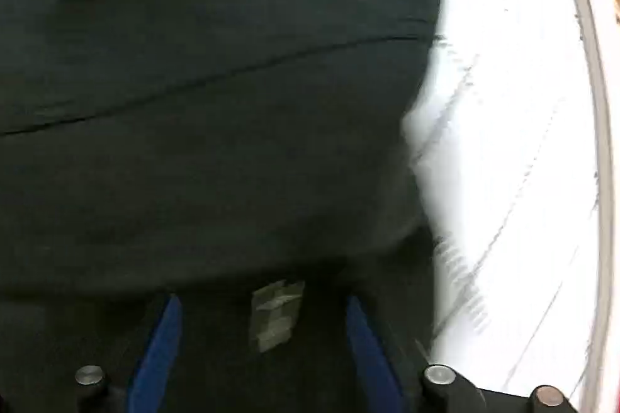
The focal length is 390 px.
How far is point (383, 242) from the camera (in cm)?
12.6
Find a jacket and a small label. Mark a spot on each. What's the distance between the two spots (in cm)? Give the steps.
Jacket: pixel (116, 74), depth ≈ 12.0 cm
Small label: pixel (276, 316), depth ≈ 11.9 cm
Difference in the image plane ≈ 9.5 cm
Depth difference = 12.0 − 11.9 = 0.1 cm
Straight-line distance = √(difference in the image plane² + depth difference²) = √(9.5² + 0.1²) = 9.5 cm
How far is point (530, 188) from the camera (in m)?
0.149
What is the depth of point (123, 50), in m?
0.122
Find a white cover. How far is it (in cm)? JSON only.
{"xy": [518, 149], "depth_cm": 14.9}
